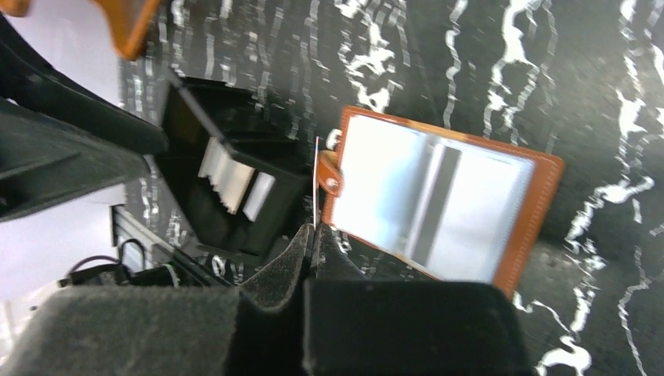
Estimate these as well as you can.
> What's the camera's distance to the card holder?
Approximately 0.229 m
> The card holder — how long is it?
Approximately 0.166 m
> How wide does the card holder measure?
Approximately 0.099 m
